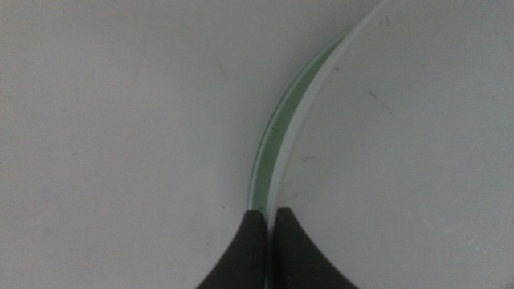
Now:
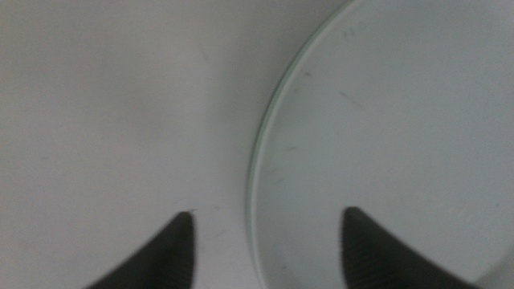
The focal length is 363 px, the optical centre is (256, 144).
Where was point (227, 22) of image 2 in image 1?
[245, 46]
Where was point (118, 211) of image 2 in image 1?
[140, 206]
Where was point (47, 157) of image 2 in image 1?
[84, 154]
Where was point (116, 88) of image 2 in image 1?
[147, 98]
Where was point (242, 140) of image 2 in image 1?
[252, 149]
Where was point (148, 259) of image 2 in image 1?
on the gripper
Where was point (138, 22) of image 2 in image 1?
[169, 42]
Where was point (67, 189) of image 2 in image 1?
[98, 183]
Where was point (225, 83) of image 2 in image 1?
[240, 97]
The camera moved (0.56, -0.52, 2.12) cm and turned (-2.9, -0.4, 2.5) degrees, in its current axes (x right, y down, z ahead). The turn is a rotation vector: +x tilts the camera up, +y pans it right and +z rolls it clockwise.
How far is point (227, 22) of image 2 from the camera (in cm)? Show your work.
Match in image 1: (245, 46)
Lens distortion: small
Corrected for the turn = (245, 46) rotated by (2.9, 0.4, -2.5) degrees = (243, 27)
Disparity in x = 243 - 227 = 16 px
Pixels from centre = 243 - 256 = -13 px
Depth = (focal length * move right - pixels from centre * move ahead) / disparity = (363 * 0.56 - (-13) * 2.12) / 16 = (203.28 - (-27.56)) / 16 = 230.84 / 16 = 14.4 cm
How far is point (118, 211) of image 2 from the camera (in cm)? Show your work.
Match in image 1: (140, 206)
Lens distortion: small
Corrected for the turn = (140, 206) rotated by (2.9, 0.4, -2.5) degrees = (146, 192)
Disparity in x = 146 - 118 = 28 px
Pixels from centre = 146 - 256 = -110 px
Depth = (focal length * move right - pixels from centre * move ahead) / disparity = (363 * 0.56 - (-110) * 2.12) / 28 = (203.28 - (-233.2)) / 28 = 436.48 / 28 = 15.6 cm
